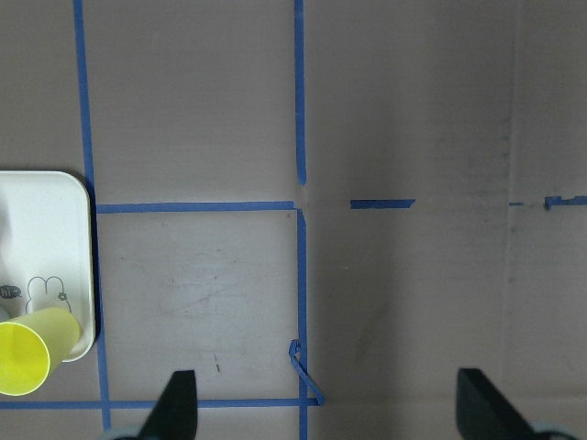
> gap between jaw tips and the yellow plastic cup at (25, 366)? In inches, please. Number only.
17.3
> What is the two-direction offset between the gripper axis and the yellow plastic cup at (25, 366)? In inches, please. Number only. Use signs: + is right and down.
(-12.1, 5.1)
